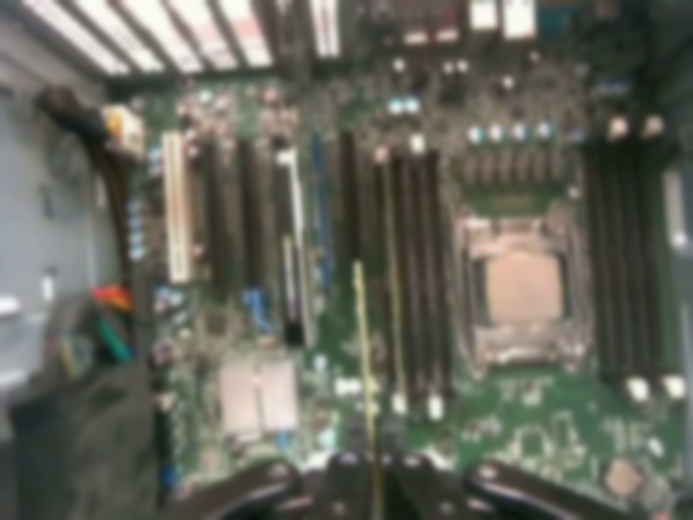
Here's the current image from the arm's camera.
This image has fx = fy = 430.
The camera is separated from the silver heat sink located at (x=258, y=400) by 9.8 in.
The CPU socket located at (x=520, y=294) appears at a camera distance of 9.8 in.
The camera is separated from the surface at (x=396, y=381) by 9.7 in.
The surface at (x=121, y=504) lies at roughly 7.8 in from the camera.
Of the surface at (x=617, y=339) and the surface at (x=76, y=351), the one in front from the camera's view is the surface at (x=76, y=351).
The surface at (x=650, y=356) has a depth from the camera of 9.8 in.
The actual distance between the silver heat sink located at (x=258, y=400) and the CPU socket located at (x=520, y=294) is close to 6.5 in.
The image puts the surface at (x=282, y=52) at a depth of 8.7 in.
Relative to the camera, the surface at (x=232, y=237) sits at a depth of 10.2 in.
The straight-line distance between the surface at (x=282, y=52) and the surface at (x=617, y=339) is 9.8 in.
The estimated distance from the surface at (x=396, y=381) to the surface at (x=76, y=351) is 6.4 in.
